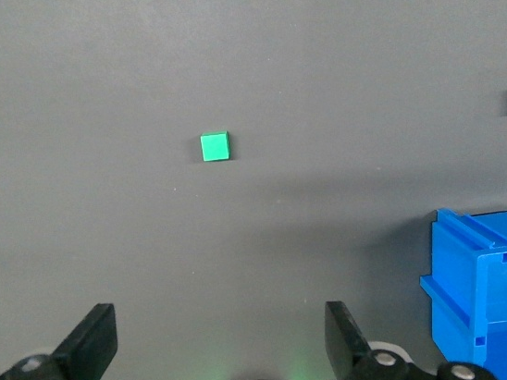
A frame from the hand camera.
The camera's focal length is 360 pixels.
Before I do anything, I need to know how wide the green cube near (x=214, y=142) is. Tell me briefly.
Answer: Measured across, the green cube near (x=214, y=142) comes to 3.7 centimeters.
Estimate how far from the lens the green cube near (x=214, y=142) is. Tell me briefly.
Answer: The range from the camera to the green cube near (x=214, y=142) is 51.6 centimeters.
